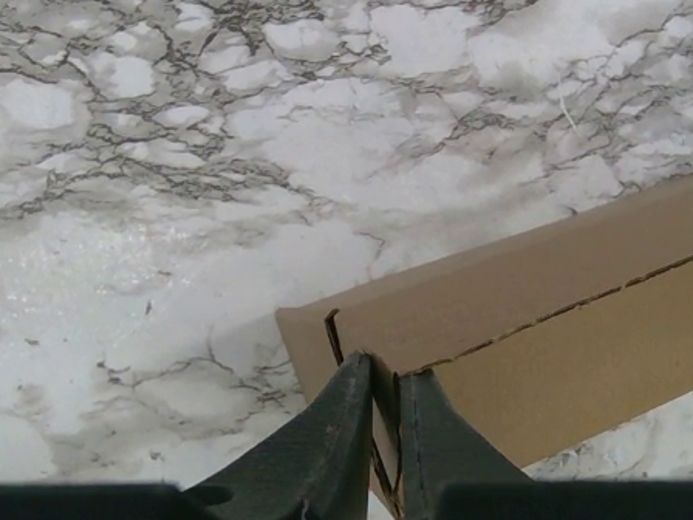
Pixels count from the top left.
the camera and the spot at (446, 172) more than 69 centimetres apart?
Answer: no
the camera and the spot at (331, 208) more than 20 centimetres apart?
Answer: yes
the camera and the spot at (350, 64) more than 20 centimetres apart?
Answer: yes
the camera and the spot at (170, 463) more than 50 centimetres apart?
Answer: no
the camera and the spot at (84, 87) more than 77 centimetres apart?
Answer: no
